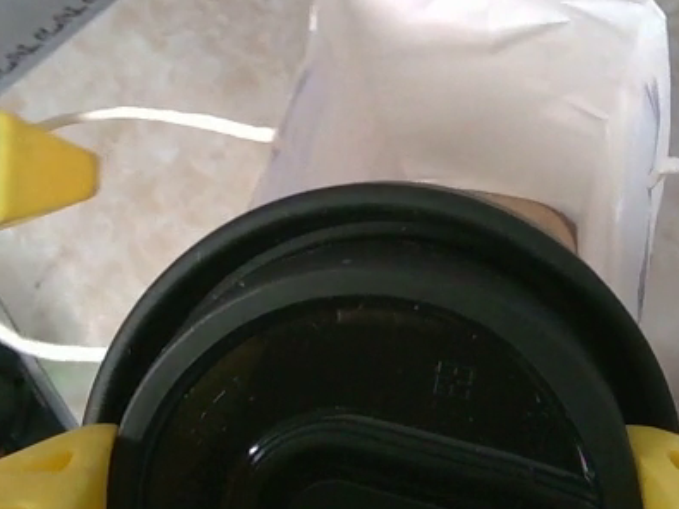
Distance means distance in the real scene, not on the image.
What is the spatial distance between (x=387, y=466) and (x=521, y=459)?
1.6 centimetres

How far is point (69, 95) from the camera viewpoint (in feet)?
1.957

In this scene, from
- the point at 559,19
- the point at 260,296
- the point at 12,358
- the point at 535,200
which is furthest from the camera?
the point at 12,358

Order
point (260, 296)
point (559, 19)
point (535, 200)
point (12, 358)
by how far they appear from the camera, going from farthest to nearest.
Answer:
point (12, 358) > point (535, 200) > point (559, 19) > point (260, 296)

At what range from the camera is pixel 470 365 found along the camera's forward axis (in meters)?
0.082

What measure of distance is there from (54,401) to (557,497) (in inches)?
19.56

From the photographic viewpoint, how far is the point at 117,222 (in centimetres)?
54.5

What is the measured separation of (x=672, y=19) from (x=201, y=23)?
1.274 feet

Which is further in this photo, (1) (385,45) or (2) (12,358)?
(2) (12,358)

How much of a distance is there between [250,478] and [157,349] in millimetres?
27

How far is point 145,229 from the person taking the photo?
1.765 ft

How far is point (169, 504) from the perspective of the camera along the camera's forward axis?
0.086 metres

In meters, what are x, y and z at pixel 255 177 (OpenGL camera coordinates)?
(-0.065, 0.060, -0.530)

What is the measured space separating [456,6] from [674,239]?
27.8 cm

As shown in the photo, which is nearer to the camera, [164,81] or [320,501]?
[320,501]

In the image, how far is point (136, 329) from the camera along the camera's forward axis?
10.1 centimetres

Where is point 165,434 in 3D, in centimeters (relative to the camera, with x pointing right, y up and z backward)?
(-2.1, -2.2, -8.6)

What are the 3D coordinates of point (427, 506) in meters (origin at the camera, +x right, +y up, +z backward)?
(0.011, -0.030, -0.083)

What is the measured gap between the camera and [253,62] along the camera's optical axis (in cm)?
56.4

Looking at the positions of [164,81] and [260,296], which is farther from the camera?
[164,81]

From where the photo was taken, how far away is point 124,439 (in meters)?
0.087

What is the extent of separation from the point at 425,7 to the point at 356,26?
0.092 ft

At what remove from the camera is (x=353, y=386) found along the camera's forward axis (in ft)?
0.277
